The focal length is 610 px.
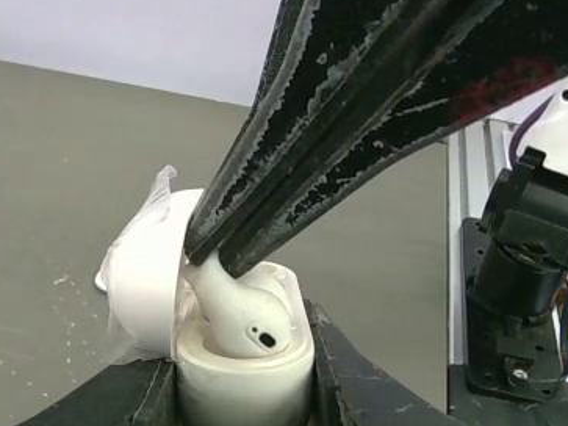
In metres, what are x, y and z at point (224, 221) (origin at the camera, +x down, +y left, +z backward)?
(0.001, 0.010, -0.099)

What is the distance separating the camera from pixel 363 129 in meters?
0.082

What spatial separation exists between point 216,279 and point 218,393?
2.0 centimetres

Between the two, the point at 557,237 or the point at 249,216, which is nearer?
the point at 249,216

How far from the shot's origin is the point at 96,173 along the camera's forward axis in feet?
1.965

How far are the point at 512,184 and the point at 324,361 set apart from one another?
13.65 inches

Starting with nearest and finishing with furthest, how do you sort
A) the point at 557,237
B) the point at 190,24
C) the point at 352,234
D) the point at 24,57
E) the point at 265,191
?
the point at 265,191
the point at 557,237
the point at 352,234
the point at 190,24
the point at 24,57

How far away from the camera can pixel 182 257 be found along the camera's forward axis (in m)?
0.104

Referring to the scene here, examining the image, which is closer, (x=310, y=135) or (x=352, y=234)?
(x=310, y=135)

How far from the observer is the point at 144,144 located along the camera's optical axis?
64.8 cm

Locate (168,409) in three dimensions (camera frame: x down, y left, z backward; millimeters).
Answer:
(30, 18, -91)

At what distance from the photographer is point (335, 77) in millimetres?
79

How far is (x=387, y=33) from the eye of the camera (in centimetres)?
7.4

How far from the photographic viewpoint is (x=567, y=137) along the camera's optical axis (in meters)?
0.396

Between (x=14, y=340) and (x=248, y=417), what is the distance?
0.392m

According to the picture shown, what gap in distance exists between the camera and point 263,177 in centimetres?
9.2

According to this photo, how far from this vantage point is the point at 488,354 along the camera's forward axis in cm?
46.5

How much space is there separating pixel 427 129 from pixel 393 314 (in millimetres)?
438

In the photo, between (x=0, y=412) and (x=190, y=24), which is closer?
(x=0, y=412)

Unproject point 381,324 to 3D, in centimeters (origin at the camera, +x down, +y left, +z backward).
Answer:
(9.0, -7.7, -49.1)

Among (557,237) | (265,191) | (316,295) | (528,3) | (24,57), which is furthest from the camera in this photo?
(24,57)

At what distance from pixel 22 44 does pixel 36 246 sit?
420 mm

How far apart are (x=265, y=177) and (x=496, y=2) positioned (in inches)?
1.52
